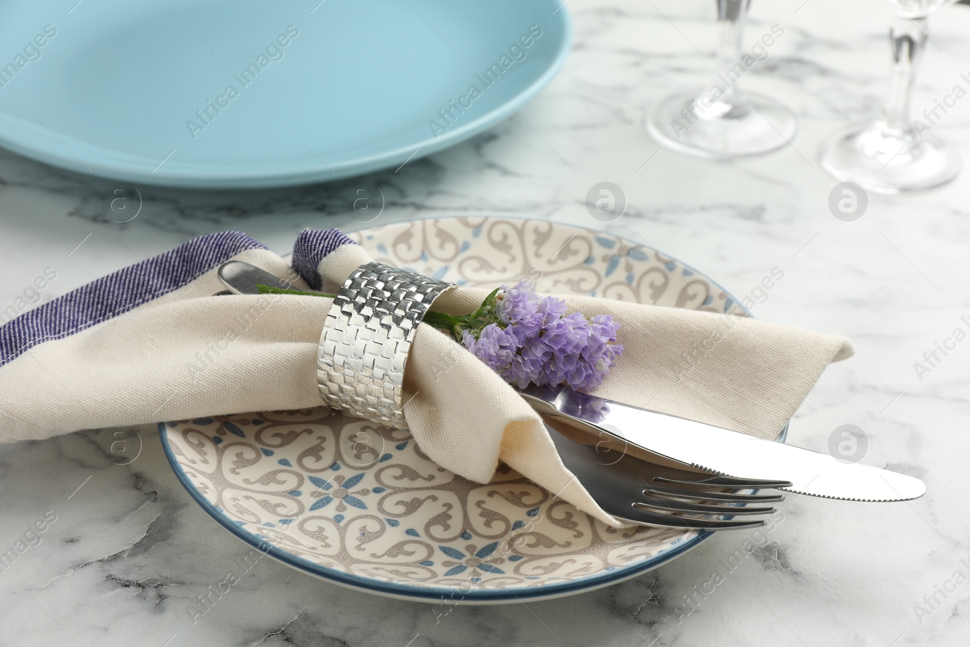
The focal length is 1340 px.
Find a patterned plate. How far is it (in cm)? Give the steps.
Position in the image: (396, 485)
Edges: (264, 551), (714, 283)
Size in the image = √((714 − 264)² + (551 − 283)²) = 524 px
Physical size ≈ 16.4 cm
Distance = focal length × physical size / size in the image = 1340 × 16.4 / 524 = 41.9 cm
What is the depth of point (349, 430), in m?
0.446
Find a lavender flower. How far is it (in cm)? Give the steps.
Position in the image: (541, 339)
Edges: (464, 322), (617, 357)
Size in the image = √((617 − 464)² + (357 − 322)²) = 157 px
Physical size ≈ 5.1 cm
Distance = focal length × physical size / size in the image = 1340 × 5.1 / 157 = 43.5 cm
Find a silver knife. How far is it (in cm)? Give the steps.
Position in the image: (679, 436)
Edges: (218, 276), (921, 494)
Size in the image = √((921 − 218)² + (494 − 276)²) = 736 px
Physical size ≈ 22.5 cm
Distance = focal length × physical size / size in the image = 1340 × 22.5 / 736 = 41.0 cm
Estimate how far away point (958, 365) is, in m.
0.490
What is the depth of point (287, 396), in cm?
43.8
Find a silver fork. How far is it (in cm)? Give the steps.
Position in the image: (662, 489)
Edges: (560, 456), (771, 512)
Size in the image = √((771 − 560)² + (512 − 456)²) = 218 px
Physical size ≈ 6.5 cm
Distance = focal length × physical size / size in the image = 1340 × 6.5 / 218 = 40.0 cm
